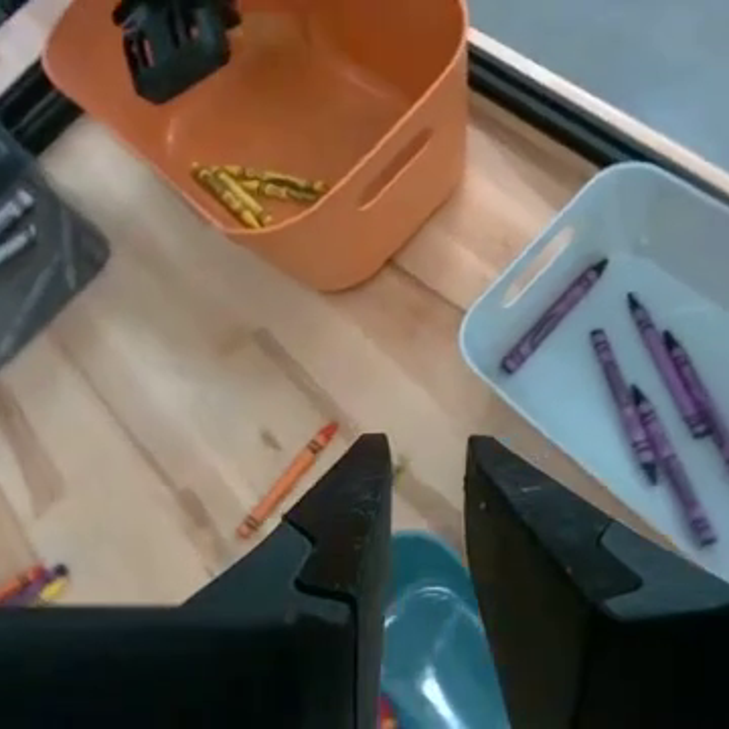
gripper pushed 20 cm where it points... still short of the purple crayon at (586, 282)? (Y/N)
Y

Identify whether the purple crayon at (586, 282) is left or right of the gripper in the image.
right

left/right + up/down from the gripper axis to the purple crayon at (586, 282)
right 11.4 cm, then down 3.9 cm

